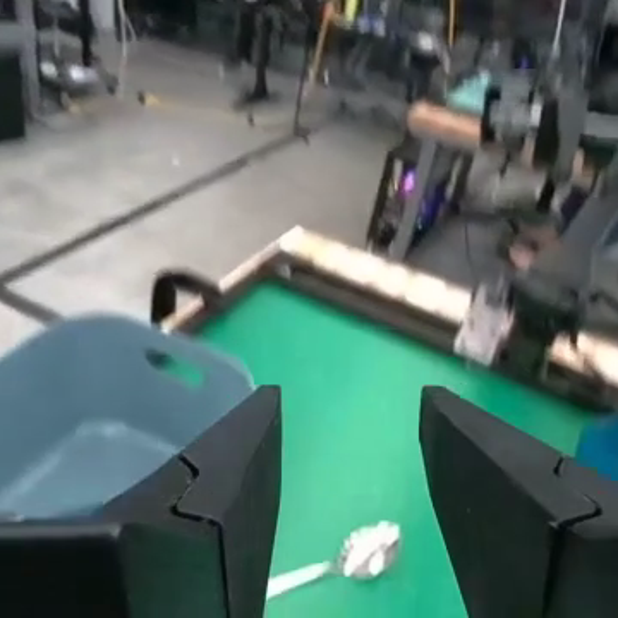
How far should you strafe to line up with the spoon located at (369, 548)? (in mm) right by 44
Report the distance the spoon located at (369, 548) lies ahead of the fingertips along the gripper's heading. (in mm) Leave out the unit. 255
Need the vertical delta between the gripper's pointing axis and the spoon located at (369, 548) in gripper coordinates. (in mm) down by 270
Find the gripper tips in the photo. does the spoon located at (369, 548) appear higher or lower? lower
